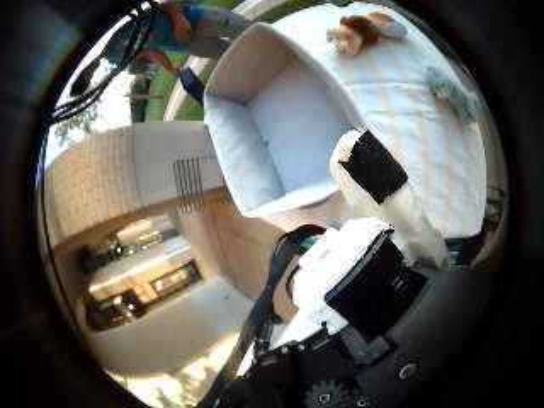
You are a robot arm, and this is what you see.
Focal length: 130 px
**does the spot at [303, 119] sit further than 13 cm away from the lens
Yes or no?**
yes

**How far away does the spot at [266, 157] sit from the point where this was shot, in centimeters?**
about 31.5 cm

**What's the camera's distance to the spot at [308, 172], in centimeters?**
about 28.0 cm

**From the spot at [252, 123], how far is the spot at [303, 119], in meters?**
about 0.145 m

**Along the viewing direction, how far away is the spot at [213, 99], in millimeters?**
about 254 mm

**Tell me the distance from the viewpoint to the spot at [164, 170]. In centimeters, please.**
about 97.2 cm

